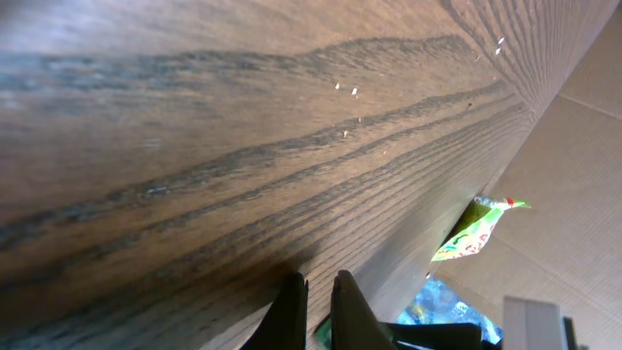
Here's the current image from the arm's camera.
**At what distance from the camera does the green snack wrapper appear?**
50.1 centimeters

